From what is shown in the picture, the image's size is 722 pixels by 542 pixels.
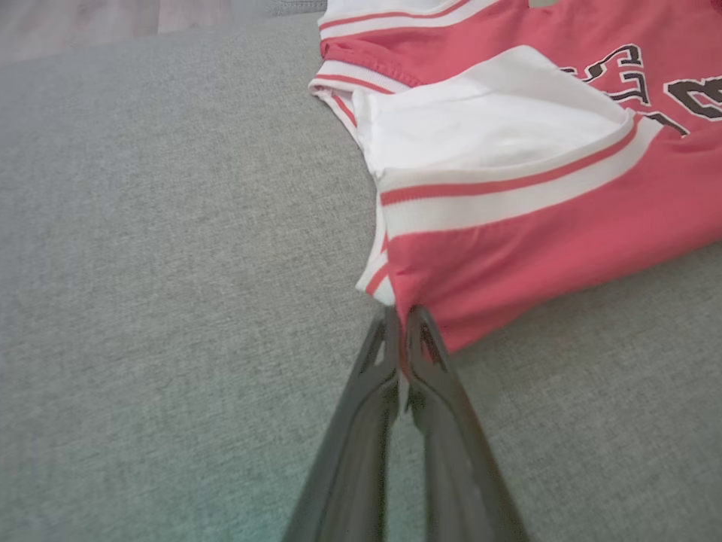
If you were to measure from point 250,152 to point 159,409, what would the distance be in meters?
0.120

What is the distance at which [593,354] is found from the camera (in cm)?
12.2

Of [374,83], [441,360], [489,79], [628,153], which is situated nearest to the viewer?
[441,360]

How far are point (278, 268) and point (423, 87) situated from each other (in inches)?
4.77

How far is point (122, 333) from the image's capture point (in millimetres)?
133

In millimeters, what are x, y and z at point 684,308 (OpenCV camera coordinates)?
(129, 15, 130)

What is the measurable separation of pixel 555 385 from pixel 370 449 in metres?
0.084

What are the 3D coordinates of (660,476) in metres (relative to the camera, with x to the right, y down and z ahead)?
(0.095, 0.066, 0.102)

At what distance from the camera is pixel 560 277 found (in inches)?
4.65

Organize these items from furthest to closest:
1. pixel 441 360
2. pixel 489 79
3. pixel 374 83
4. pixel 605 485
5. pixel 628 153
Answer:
pixel 374 83
pixel 489 79
pixel 628 153
pixel 605 485
pixel 441 360

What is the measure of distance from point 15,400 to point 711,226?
10.15 inches

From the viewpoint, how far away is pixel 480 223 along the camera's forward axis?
116 mm

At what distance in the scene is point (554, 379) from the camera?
118mm

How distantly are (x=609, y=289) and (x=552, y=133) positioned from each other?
0.070 metres

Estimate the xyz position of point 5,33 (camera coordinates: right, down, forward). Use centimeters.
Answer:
(-121.8, -81.5, 133.1)

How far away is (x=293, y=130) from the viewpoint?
19.3 cm

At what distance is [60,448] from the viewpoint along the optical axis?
0.114 metres

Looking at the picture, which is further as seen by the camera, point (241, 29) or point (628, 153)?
point (241, 29)

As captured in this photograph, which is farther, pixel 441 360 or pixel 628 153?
pixel 628 153

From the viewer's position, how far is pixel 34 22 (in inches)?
54.19

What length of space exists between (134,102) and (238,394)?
0.620ft

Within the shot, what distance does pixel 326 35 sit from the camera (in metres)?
0.232

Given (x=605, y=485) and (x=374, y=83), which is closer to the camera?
(x=605, y=485)
